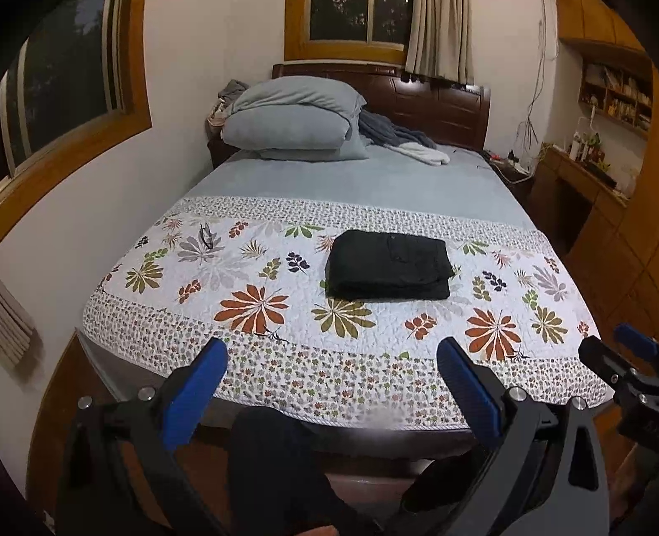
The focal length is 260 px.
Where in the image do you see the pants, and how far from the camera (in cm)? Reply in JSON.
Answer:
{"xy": [389, 264], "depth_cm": 64.5}

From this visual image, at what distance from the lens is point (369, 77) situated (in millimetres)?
1611

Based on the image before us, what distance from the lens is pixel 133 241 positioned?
125.8 cm

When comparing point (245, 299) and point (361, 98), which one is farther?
point (361, 98)

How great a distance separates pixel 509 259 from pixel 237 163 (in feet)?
4.68

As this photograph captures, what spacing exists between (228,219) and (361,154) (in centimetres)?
85.6

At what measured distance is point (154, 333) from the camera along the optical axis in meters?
0.51

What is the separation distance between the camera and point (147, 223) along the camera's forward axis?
4.527ft

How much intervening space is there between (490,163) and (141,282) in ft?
7.50

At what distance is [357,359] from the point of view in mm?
511

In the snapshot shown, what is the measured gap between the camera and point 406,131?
1.50 meters

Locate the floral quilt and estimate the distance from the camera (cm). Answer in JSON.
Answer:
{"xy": [255, 283], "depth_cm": 66.5}

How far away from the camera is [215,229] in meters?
0.85

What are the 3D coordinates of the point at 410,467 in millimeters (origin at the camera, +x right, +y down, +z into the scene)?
(273, 677, 648)

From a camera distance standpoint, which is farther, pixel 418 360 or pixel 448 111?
pixel 448 111

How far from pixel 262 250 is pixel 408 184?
31.09 inches

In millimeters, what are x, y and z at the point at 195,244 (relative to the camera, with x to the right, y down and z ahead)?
(-446, -79, 774)

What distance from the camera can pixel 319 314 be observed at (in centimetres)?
60.0

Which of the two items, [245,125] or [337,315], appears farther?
[245,125]
